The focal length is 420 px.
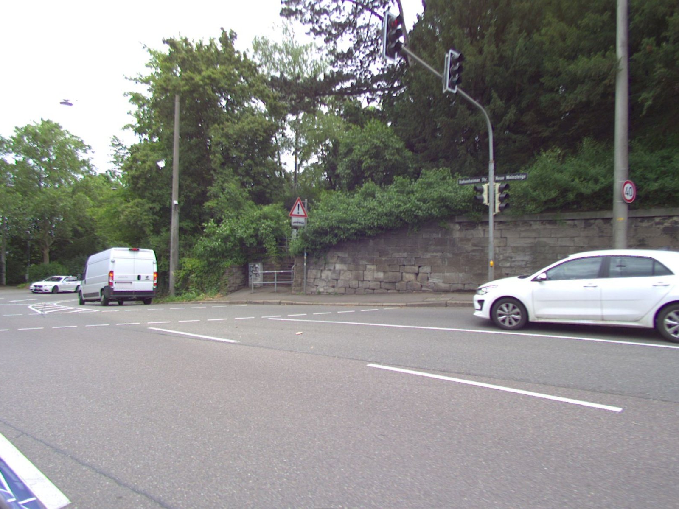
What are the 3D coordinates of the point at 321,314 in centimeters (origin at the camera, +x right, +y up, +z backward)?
(-52, -166, -1193)

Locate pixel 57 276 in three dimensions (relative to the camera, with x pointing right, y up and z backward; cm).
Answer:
(-2872, -220, -4243)

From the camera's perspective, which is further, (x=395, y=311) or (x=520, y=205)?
(x=520, y=205)

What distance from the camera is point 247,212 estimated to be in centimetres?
2046

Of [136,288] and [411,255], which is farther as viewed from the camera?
[136,288]

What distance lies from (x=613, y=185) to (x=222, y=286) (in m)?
15.2

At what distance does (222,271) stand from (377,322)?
10804mm

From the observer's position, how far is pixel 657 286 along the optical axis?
6892mm

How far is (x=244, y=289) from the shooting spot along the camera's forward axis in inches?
802

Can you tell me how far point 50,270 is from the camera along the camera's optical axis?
139 feet

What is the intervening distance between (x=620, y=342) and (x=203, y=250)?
1604cm

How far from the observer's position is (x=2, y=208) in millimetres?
37741

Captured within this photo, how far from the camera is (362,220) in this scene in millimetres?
14793

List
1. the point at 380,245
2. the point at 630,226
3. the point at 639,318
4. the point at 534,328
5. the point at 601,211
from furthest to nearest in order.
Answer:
the point at 380,245 → the point at 601,211 → the point at 630,226 → the point at 534,328 → the point at 639,318

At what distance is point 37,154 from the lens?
41.0 m

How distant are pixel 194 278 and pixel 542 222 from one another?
15.0 meters

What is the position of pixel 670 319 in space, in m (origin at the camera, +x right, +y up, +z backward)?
(5.19, -1.00, -6.79)

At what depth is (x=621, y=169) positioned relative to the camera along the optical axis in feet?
38.0

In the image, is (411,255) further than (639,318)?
Yes

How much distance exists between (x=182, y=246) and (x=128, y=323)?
1148cm

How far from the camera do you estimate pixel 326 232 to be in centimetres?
1553

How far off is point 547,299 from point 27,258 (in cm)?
6028

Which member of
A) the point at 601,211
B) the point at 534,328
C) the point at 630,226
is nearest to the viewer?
the point at 534,328
